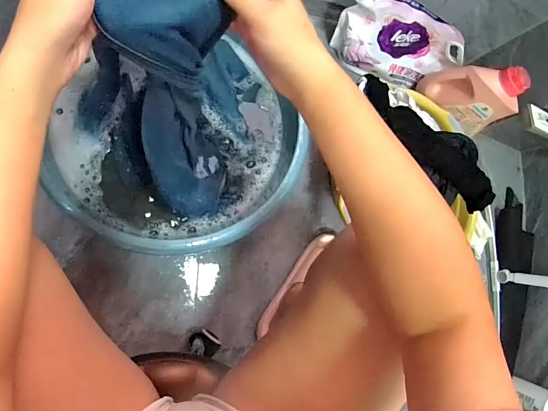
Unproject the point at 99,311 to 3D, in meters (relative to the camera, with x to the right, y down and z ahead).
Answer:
(-0.338, 0.205, 0.667)

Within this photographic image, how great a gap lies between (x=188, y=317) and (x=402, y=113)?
0.58m

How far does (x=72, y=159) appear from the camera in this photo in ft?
1.92

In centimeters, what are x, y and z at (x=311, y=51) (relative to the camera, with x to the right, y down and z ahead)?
(3.4, -11.5, 27.2)

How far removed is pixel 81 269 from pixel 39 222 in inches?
5.02

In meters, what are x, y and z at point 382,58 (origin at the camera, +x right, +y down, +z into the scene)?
(0.277, -0.353, 0.846)

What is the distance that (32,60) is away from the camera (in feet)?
0.61

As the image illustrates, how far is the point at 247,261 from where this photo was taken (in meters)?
0.77

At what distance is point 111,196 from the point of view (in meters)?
0.60

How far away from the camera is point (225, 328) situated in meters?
0.72

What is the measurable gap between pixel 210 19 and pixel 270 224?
556 millimetres

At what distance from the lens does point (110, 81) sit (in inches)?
23.65

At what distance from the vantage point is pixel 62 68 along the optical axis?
21.8 cm

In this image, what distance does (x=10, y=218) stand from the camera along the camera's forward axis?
20.0 centimetres

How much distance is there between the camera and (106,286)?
0.68 m
